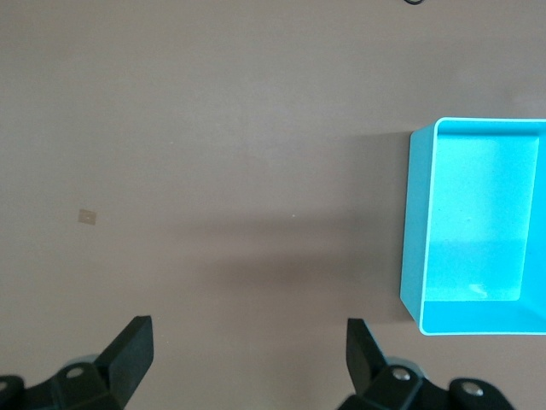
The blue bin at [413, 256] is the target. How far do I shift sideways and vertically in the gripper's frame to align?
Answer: 0.237 m right, 0.064 m down
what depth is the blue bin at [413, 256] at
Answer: 0.531 m
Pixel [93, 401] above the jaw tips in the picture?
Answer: no
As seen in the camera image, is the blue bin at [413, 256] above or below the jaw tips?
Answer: above
